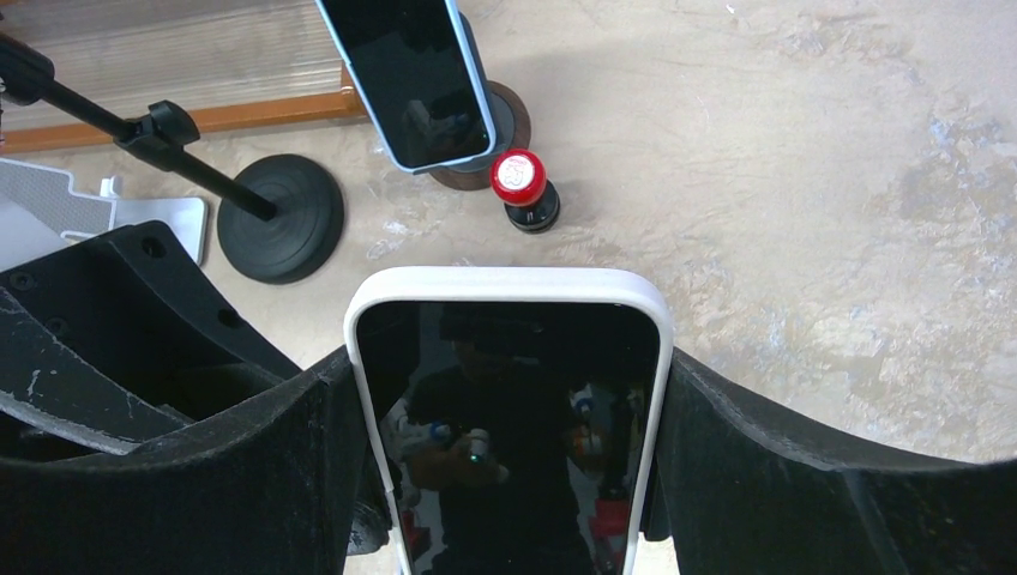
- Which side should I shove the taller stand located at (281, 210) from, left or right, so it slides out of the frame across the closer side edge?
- Right
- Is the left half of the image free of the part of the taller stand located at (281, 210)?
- No
